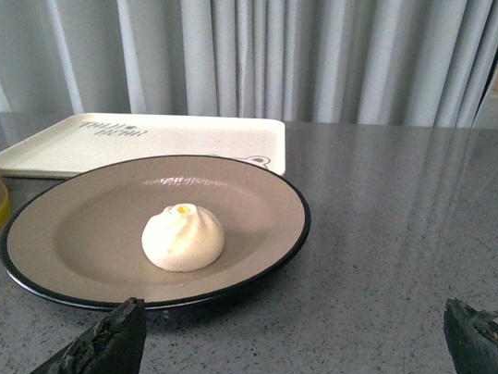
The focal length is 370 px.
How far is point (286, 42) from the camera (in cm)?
63.7
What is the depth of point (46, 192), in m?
0.31
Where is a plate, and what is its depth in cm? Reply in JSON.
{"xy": [70, 245], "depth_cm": 27.6}
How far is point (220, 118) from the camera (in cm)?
65.9
